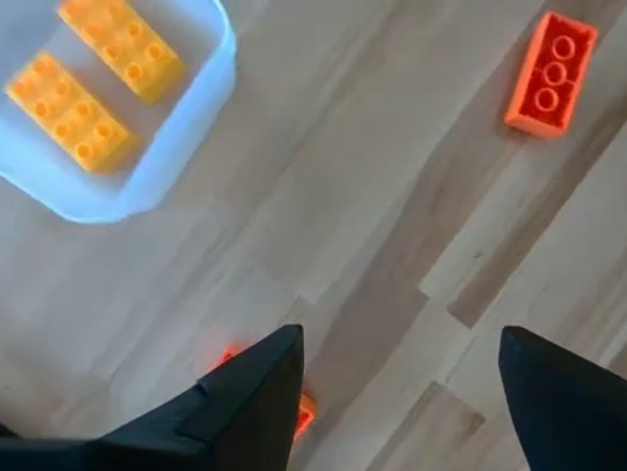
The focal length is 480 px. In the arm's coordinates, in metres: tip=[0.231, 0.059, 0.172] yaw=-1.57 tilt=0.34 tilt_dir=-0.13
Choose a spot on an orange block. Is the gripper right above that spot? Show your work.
Orange block: pixel (550, 79)
Going straight down, the gripper lands at: (370, 295)
Error right in the image ≈ 0.109 m
Error up in the image ≈ 0.132 m
Image right, in the arm's axes = (cos(yaw), sin(yaw)) = (cos(-1.57), sin(-1.57)) = (0.001, -1.000)
Image up, in the arm's axes = (-sin(yaw), cos(yaw)) = (1.000, 0.001)
Move = error right × image right + error up × image up = 0.109 × (0.001, -1.000) + 0.132 × (1.000, 0.001) = (0.132, -0.109) m
New position = tip + move = (0.231, 0.059) + (0.132, -0.109) = (0.363, -0.050) m
Length of the move = √(0.132² + (-0.109)²) = 0.171 m
Lined up (within 0.02 m)? 0.171 ≥ 0.02, so no
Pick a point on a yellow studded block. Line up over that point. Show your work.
Yellow studded block: pixel (47, 92)
Going straight down, the gripper lands at: (370, 295)
Error right in the image ≈ -0.182 m
Error up in the image ≈ 0.116 m
Image right, in the arm's axes = (cos(yaw), sin(yaw)) = (cos(-1.57), sin(-1.57)) = (0.001, -1.000)
Image up, in the arm's axes = (-sin(yaw), cos(yaw)) = (1.000, 0.001)
Move = error right × image right + error up × image up = -0.182 × (0.001, -1.000) + 0.116 × (1.000, 0.001) = (0.116, 0.182) m
New position = tip + move = (0.231, 0.059) + (0.116, 0.182) = (0.347, 0.241) m
Length of the move = √(0.116² + 0.182²) = 0.216 m
Lined up already (within 0.02 m)? 0.216 ≥ 0.02, so no
